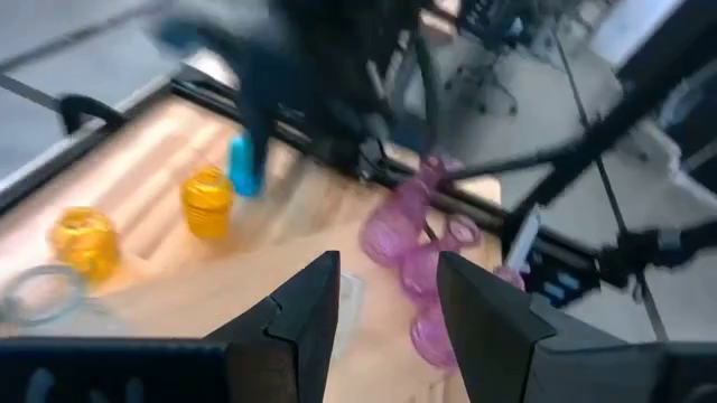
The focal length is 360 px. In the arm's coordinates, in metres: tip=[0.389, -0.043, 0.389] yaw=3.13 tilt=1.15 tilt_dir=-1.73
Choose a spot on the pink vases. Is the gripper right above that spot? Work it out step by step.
Pink vases: pixel (409, 241)
Going straight down, the gripper lands: below the image
Gap right in the image ≈ 0.110 m
Gap up in the image ≈ 0.193 m
Image right, in the arm's axes = (cos(yaw), sin(yaw)) = (cos(3.13), sin(3.13)) = (-1.000, 0.012)
Image up, in the arm's axes = (-sin(yaw), cos(yaw)) = (-0.012, -1.000)
Move = gap right · image right + gap up · image up = 0.110 · (-1.000, 0.012) + 0.193 · (-0.012, -1.000) = (-0.112, -0.192) m
Target = tip + move = (0.389, -0.043) + (-0.112, -0.192) = (0.277, -0.235) m
Distance to move = √((-0.112)² + (-0.192)²) = 0.222 m
Lined up (within 0.02 m)? 0.222 ≥ 0.02, so no
